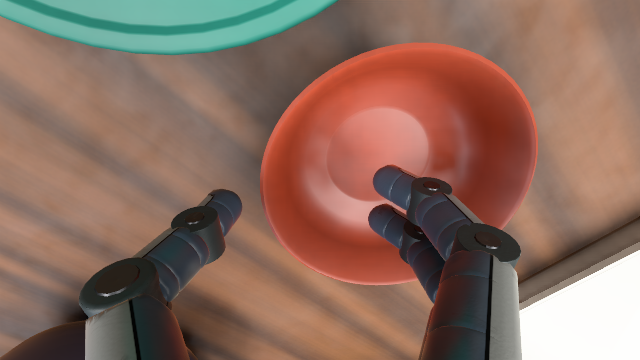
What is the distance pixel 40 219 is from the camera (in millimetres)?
160

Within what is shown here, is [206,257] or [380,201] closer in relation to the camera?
[206,257]

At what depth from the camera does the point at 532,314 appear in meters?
0.22

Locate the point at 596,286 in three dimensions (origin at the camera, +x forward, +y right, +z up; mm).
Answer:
(202, 206, -79)

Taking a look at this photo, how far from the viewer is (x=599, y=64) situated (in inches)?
5.05

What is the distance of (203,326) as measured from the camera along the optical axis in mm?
215

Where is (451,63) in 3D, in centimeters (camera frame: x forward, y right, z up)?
(9.2, 4.5, 4.0)

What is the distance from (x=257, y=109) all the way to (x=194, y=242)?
7.1 cm

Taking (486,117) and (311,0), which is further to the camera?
(486,117)

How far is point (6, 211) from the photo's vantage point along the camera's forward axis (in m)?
0.16

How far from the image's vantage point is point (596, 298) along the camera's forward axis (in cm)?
20.9

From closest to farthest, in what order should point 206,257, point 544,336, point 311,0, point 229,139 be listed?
point 311,0
point 206,257
point 229,139
point 544,336

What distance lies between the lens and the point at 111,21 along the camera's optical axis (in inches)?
2.83

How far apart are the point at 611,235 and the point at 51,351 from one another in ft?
1.14

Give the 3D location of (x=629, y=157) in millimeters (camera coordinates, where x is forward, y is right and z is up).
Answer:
(154, 175, 13)

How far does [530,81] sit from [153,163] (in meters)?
0.19

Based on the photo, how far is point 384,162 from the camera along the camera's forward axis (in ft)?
0.47

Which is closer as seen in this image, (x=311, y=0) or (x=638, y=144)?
(x=311, y=0)

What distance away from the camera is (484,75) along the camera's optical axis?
0.09 metres

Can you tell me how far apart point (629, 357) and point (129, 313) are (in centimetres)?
41.0

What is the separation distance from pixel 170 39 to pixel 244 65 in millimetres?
52

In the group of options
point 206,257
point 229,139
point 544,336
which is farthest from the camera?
point 544,336

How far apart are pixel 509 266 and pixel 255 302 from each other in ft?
0.60
